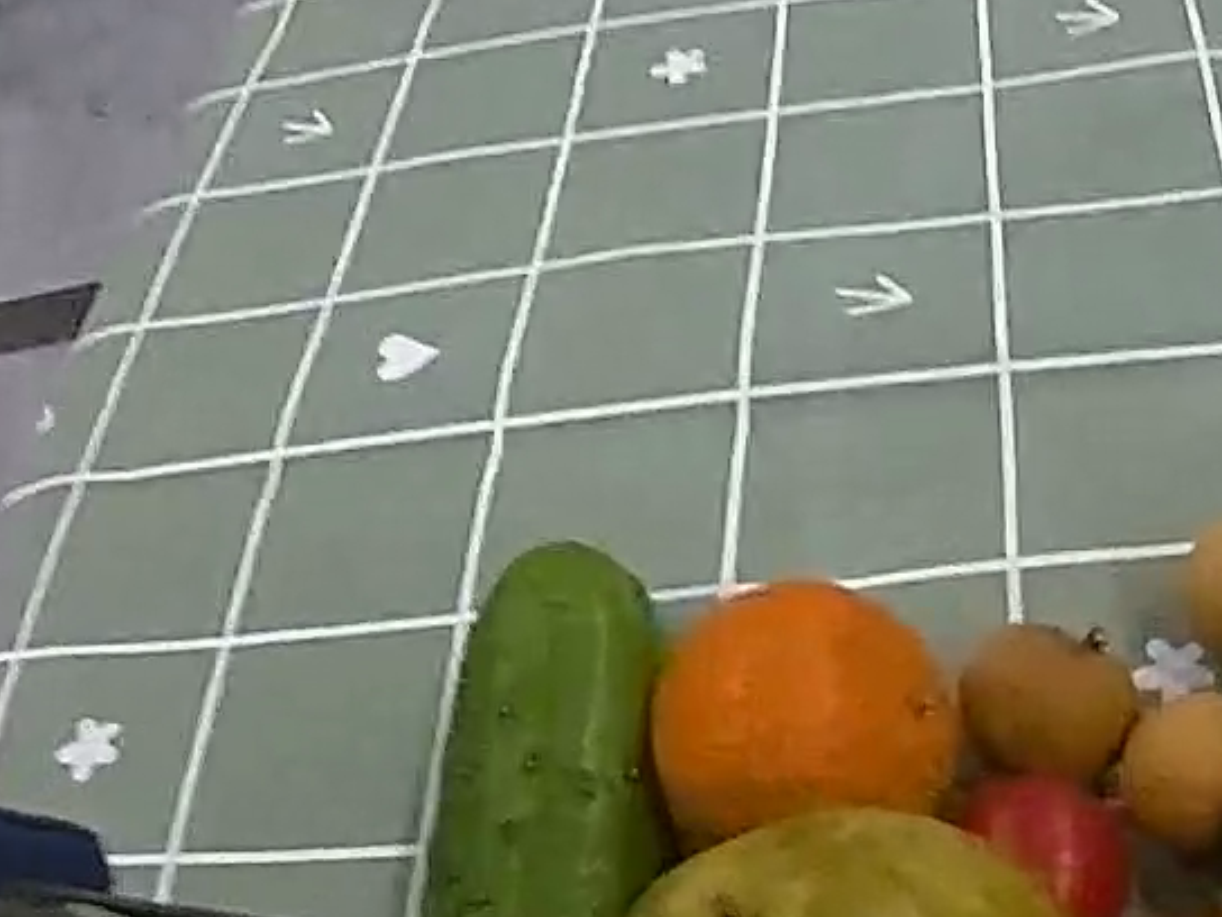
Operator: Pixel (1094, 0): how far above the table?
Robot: 0.0 cm
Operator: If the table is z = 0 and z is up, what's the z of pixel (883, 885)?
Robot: 6.4 cm
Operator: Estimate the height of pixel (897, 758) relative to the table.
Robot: 3.2 cm
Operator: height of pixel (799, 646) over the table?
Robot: 3.9 cm
